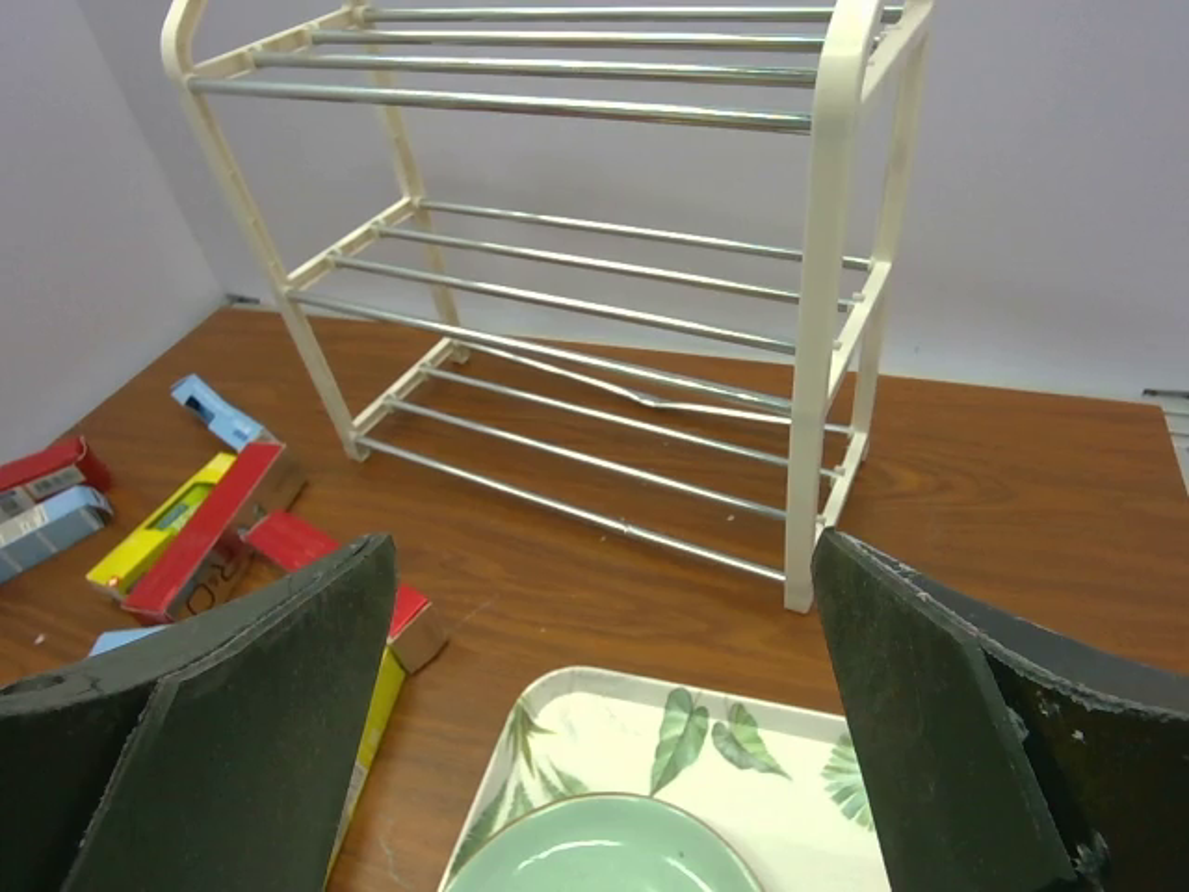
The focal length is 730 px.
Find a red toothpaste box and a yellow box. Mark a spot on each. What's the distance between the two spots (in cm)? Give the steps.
Red toothpaste box: pixel (199, 567), depth ≈ 58.4 cm
Yellow box: pixel (134, 556), depth ≈ 61.4 cm
Offset in the image plane ≈ 7.3 cm
Depth offset = 61.4 - 58.4 = 3.0 cm
Straight-line distance = √(offset in the image plane² + depth offset²) = √(7.3² + 3.0²) = 7.9 cm
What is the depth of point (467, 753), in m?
0.49
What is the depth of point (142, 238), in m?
0.91
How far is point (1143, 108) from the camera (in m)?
0.55
